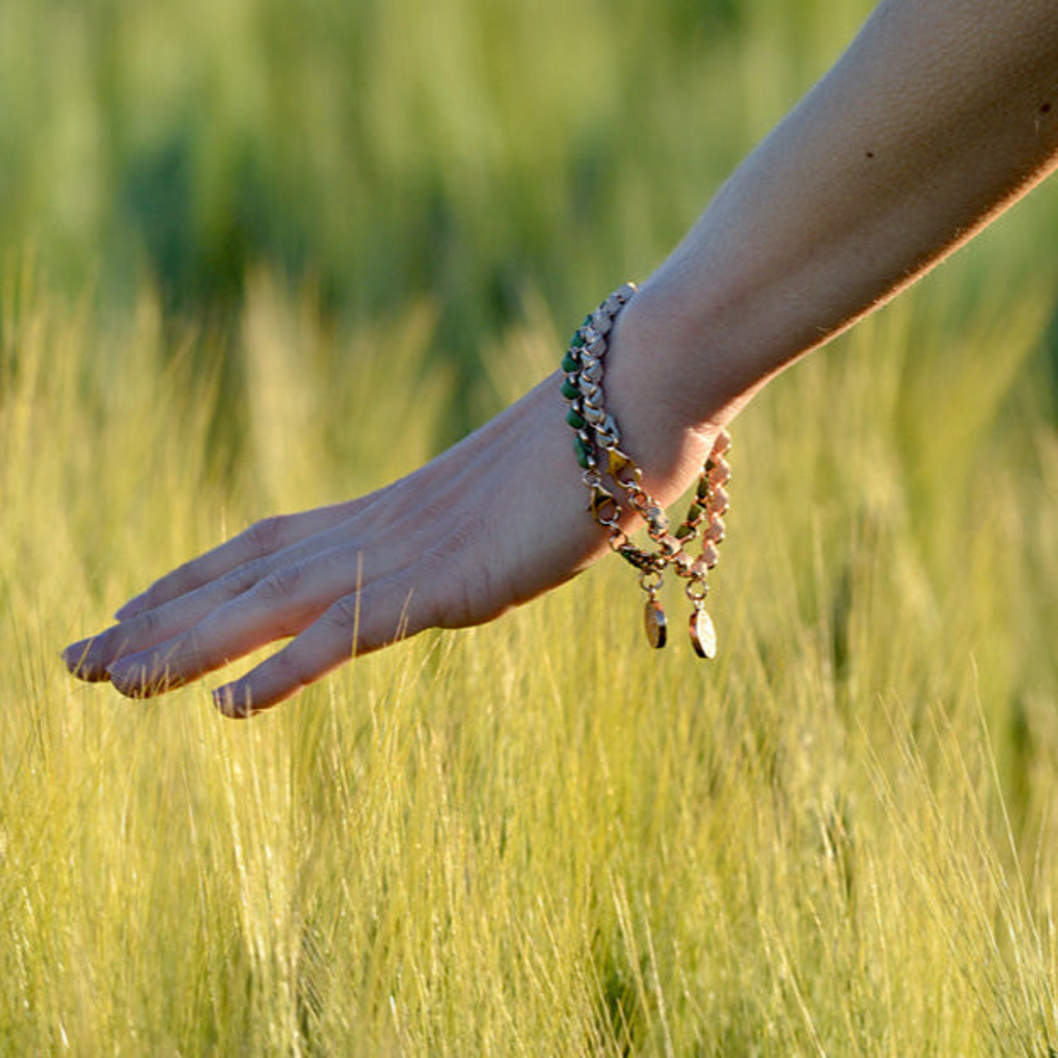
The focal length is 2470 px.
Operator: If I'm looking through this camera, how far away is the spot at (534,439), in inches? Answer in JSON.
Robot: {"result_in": 28.3}
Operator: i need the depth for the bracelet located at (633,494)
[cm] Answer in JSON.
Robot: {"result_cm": 70.5}
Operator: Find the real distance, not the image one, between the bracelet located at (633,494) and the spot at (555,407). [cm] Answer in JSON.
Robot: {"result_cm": 3.7}
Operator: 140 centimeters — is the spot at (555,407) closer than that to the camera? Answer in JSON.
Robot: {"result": true}
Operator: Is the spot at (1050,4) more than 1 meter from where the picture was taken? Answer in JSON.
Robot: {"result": false}
